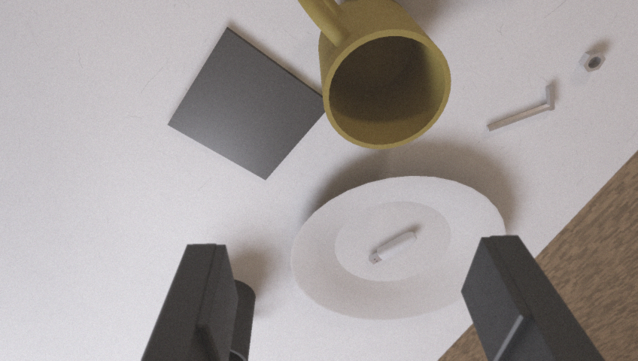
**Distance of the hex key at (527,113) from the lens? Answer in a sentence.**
I'd say 285 mm.

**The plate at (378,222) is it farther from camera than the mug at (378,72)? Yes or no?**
Yes.

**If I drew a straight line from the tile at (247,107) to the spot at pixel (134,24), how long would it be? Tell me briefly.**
Roughly 88 mm in a straight line.

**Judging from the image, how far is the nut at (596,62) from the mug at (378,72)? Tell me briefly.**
154 mm or so.

